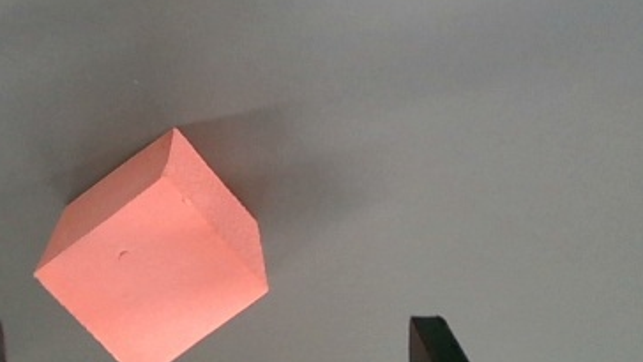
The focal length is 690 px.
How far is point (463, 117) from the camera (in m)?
0.30
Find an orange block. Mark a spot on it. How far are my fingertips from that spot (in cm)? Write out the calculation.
Where the fingertips would meet: pixel (208, 331), depth ≈ 16.4 cm
Orange block: pixel (151, 255), depth ≈ 24.9 cm
Ahead = object depth - fingertip depth = 24.9 - 16.4 = 8.5 cm
Right of the fingertips ≈ -2.6 cm
Down from the fingertips ≈ 0.3 cm
Distance = sqrt(ahead^2 + right^2 + down^2) = sqrt(8.5^2 + (-2.6)^2 + 0.3^2) = 8.9 cm
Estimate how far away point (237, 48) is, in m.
0.29
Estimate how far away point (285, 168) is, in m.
0.30
